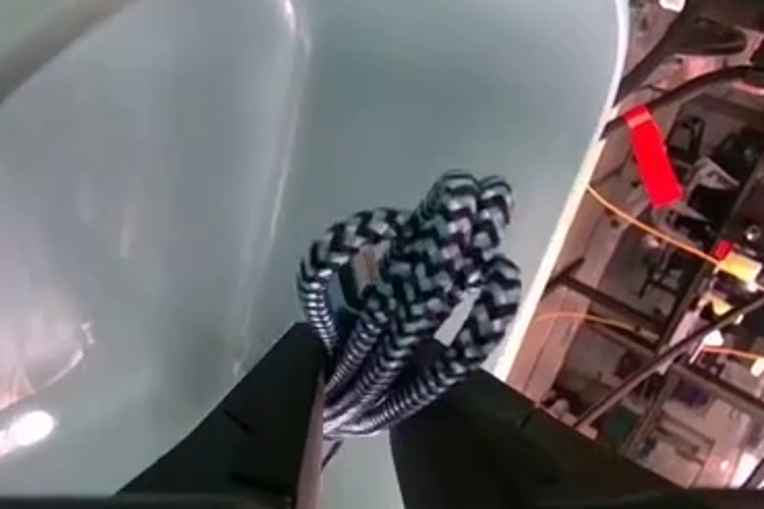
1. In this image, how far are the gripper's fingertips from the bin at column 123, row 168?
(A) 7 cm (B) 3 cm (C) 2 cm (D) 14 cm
A
